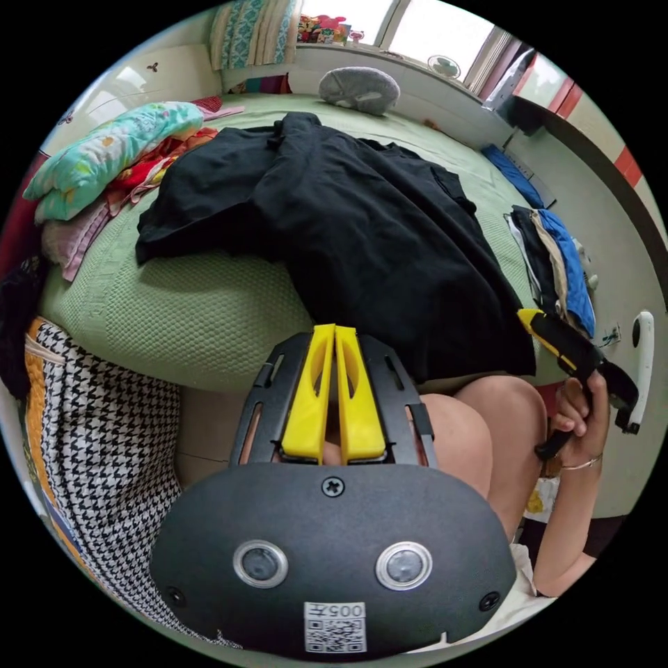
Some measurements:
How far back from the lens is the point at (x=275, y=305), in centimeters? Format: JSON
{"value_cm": 18.9}
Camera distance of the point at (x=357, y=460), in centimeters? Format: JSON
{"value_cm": 6.0}
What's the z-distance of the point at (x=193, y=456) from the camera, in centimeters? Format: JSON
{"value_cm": 42.8}
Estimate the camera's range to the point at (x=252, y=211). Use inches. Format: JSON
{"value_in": 5.7}
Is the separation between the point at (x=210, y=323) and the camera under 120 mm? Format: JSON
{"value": false}
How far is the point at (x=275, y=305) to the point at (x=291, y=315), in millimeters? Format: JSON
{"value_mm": 19}
